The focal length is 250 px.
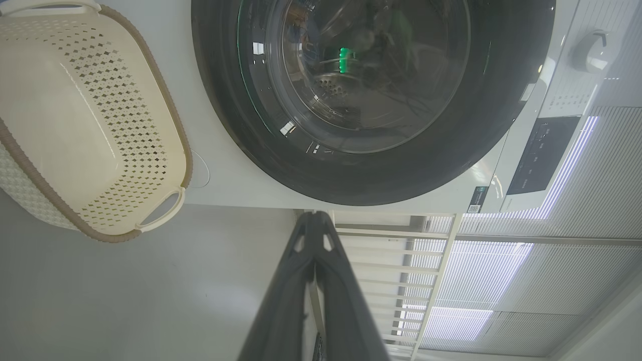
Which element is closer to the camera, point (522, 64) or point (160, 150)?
point (522, 64)

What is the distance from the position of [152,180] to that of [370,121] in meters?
0.41

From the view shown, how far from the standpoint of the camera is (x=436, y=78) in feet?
1.13

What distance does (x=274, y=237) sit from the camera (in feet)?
4.13

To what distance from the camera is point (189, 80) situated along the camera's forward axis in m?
0.41

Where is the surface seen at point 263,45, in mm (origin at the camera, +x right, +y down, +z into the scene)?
(-88, -199, 363)

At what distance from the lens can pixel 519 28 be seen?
0.892 ft

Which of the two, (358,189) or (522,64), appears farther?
(358,189)

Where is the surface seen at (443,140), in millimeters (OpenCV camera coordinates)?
(187, -57, 371)

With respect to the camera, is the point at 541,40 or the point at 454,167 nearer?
the point at 541,40

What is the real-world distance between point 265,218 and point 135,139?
2.506 feet

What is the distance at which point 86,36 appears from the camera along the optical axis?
31.3 cm

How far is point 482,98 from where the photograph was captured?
1.086 ft

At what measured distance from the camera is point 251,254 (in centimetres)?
100.4

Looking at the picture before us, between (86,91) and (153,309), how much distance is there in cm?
45.4

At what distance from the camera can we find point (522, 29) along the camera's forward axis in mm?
270

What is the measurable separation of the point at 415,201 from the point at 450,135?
15.5 centimetres
